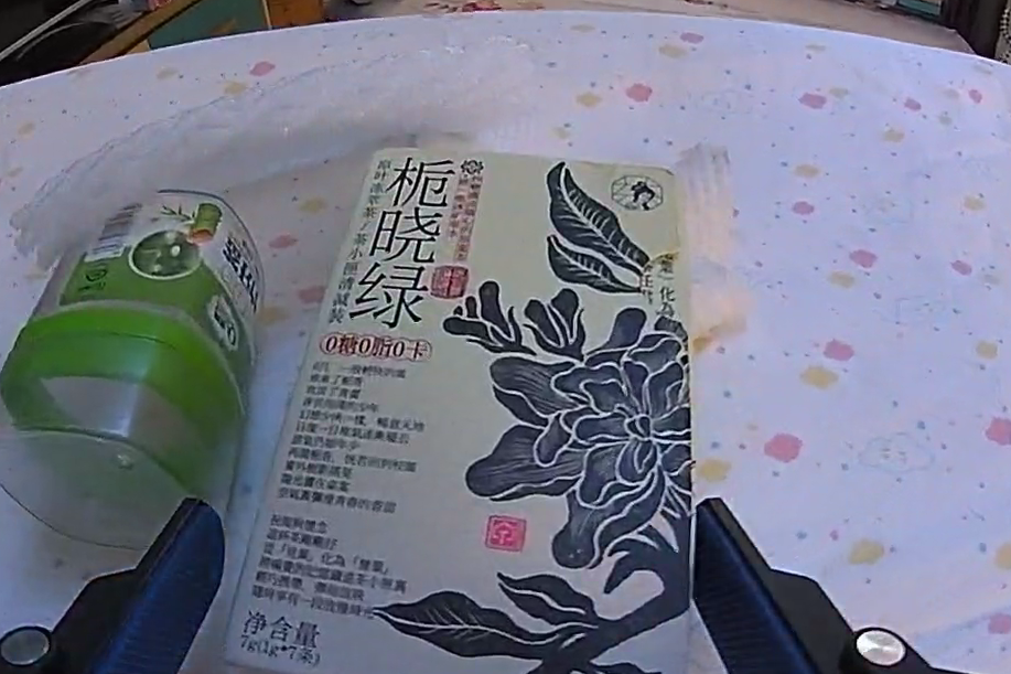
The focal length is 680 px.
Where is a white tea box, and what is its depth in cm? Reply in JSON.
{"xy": [472, 534], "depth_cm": 10.1}
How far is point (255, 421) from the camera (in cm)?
15.7
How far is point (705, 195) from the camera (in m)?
0.20
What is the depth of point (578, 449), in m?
0.11
